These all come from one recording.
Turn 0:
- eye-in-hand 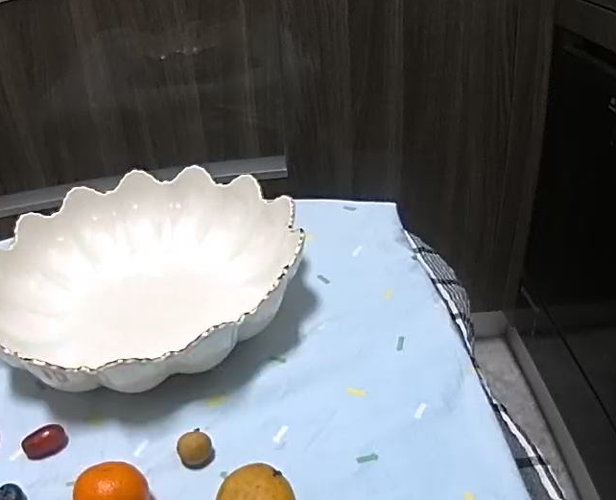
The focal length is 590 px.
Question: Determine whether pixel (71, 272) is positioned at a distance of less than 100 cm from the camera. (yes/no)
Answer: Yes.

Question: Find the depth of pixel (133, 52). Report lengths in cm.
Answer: 77.3 cm.

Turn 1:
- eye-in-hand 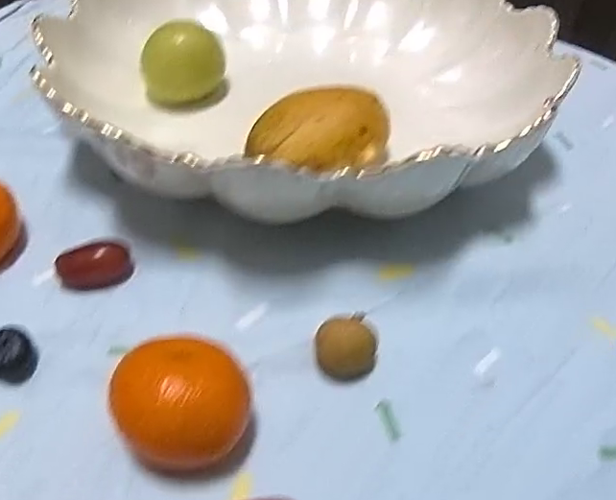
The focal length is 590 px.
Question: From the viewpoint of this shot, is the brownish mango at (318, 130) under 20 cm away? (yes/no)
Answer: No.

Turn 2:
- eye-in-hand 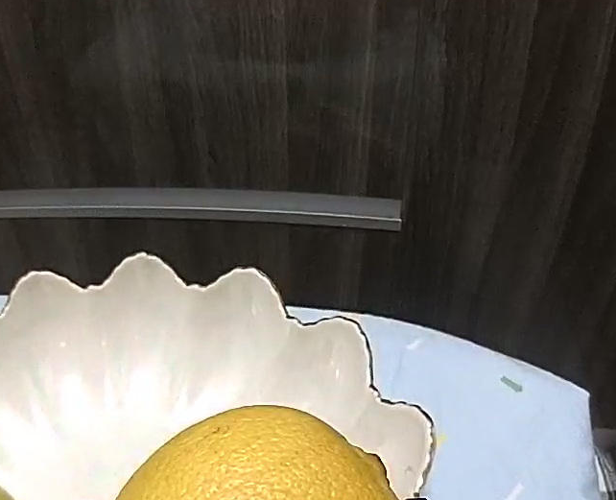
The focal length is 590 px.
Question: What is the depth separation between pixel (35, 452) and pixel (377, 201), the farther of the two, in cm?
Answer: 31.8 cm.

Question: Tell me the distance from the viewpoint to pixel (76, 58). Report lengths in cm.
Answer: 52.1 cm.

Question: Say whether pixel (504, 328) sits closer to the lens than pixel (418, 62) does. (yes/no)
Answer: No.

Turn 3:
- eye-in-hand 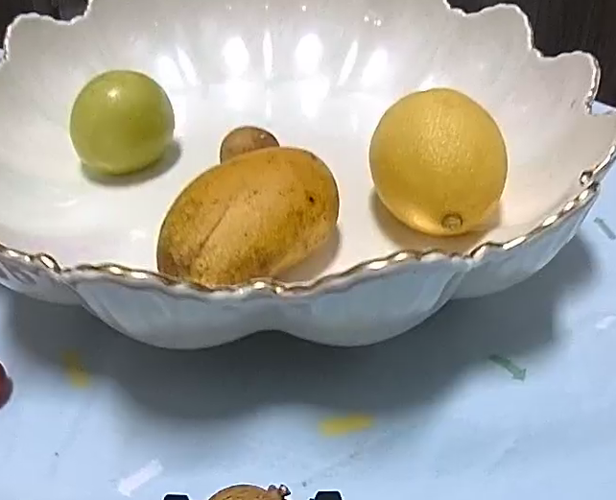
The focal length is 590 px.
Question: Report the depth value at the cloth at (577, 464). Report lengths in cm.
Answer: 15.9 cm.

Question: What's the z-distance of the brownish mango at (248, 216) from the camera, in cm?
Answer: 19.1 cm.

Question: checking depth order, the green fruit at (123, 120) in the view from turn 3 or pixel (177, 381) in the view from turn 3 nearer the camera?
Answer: Pixel (177, 381) in the view from turn 3.

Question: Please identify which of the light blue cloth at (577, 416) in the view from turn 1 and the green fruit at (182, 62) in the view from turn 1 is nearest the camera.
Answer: The light blue cloth.

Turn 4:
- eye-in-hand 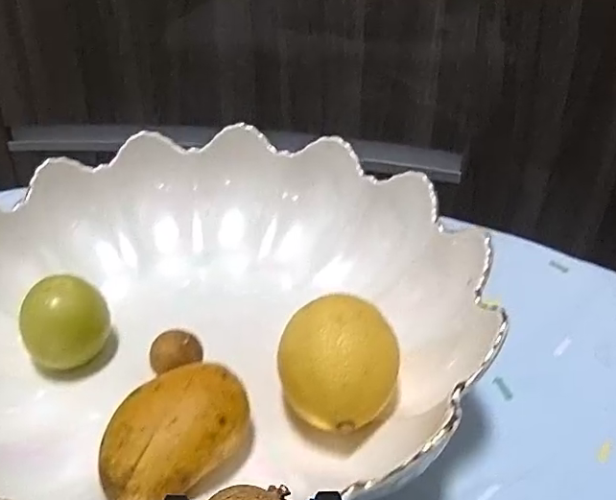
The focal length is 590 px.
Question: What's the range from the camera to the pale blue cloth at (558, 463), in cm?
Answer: 24.3 cm.

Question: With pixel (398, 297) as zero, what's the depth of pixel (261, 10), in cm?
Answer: 28.3 cm.

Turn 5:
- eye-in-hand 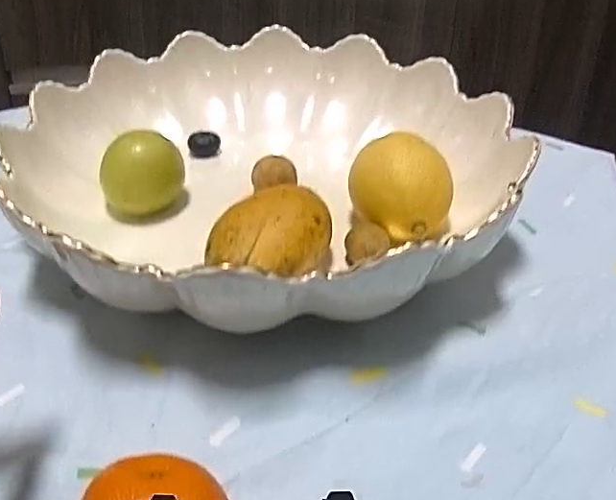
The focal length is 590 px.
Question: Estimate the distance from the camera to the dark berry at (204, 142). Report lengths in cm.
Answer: 37.5 cm.

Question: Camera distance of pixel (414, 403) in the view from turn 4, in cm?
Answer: 24.7 cm.

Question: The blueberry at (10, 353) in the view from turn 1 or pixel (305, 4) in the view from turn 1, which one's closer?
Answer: The blueberry at (10, 353) in the view from turn 1.

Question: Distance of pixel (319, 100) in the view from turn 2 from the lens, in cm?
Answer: 54.1 cm.

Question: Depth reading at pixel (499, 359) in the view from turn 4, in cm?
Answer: 30.4 cm.

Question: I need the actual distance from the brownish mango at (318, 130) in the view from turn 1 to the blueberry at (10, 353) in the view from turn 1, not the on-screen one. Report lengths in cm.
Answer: 16.1 cm.

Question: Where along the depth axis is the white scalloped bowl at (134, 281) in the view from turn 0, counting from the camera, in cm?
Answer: 53.7 cm.

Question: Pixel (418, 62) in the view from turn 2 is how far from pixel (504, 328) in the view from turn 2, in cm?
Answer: 33.9 cm.

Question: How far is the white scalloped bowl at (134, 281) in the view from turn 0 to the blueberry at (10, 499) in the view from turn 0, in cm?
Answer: 25.3 cm.

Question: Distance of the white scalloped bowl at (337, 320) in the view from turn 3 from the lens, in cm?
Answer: 14.5 cm.

